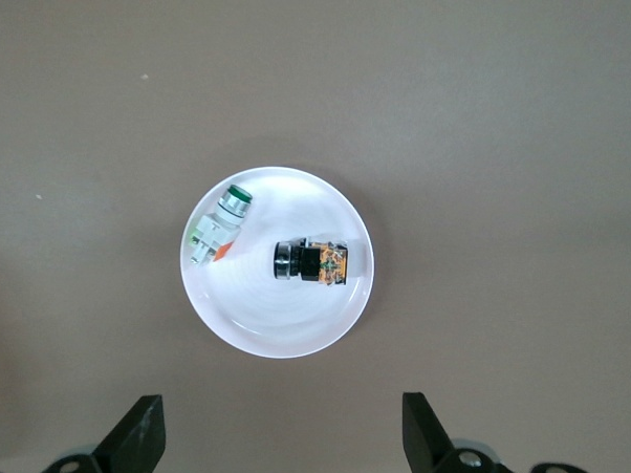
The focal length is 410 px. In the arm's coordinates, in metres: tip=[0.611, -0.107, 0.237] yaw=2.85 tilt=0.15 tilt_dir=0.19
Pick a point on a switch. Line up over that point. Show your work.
Switch: at (309, 262)
Spot straight below the gripper: (326, 276)
Gap right in the picture ≈ -0.014 m
Gap up in the picture ≈ 0.013 m
Picture right, in the arm's axes = (cos(yaw), sin(yaw)) = (cos(2.85), sin(2.85)) = (-0.958, 0.287)
Picture up, in the arm's axes = (-sin(yaw), cos(yaw)) = (-0.287, -0.958)
Move = gap right · picture right + gap up · picture up = -0.014 · (-0.958, 0.287) + 0.013 · (-0.287, -0.958) = (0.010, -0.016) m
New position = tip + move = (0.611, -0.107) + (0.010, -0.016) = (0.621, -0.123) m
Length of the move = √(0.010² + (-0.016)²) = 0.019 m
Lined up to begin with (within 0.02 m)? 0.019 < 0.02, so yes
